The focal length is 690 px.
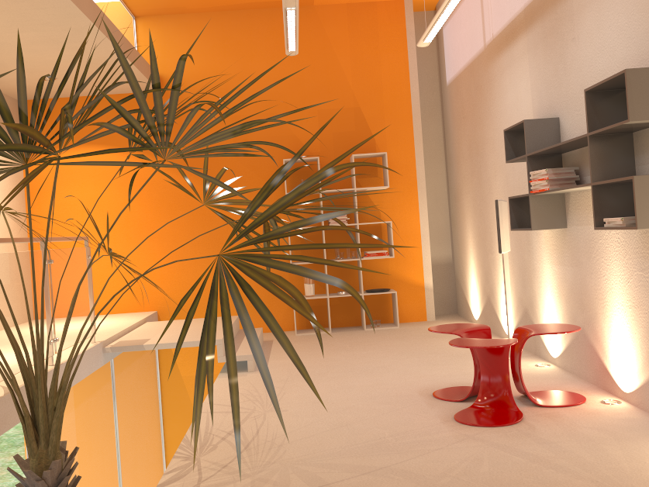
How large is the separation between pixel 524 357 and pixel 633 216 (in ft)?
7.81

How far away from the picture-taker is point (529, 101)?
5.46 meters

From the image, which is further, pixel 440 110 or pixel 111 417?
pixel 440 110

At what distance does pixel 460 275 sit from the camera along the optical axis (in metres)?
8.26

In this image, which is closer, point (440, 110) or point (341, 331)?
point (341, 331)

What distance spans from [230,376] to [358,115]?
6.70 m

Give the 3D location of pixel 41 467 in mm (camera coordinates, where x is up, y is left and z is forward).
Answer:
(-908, 1149, 2789)

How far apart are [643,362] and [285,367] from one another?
2.95 metres

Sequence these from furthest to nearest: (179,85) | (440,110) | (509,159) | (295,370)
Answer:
(440,110), (295,370), (509,159), (179,85)

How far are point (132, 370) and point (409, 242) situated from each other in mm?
3471

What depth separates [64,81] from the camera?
2.05 meters

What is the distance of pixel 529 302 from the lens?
5863 mm

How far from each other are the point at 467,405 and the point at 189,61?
5.49m

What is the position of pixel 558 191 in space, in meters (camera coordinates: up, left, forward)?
(0.33, -1.49, 4.41)

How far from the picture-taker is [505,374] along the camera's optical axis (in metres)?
4.22

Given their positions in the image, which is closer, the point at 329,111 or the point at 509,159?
the point at 509,159

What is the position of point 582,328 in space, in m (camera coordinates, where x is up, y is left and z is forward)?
(-0.58, -1.78, 4.79)

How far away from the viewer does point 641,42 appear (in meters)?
3.70

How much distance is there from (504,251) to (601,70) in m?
1.89

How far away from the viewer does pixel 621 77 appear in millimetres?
3533

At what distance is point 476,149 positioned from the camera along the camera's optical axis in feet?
23.4

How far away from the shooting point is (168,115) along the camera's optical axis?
230 cm

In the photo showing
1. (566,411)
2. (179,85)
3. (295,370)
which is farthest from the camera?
(295,370)
